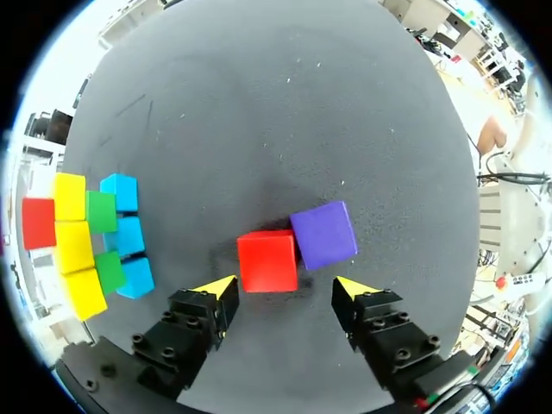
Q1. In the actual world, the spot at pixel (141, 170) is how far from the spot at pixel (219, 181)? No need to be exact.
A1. 9 centimetres

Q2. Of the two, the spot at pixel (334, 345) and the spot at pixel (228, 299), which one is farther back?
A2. the spot at pixel (334, 345)

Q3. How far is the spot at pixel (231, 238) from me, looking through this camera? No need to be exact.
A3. 12 centimetres

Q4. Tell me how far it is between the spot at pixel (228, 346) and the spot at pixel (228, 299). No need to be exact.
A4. 8 centimetres

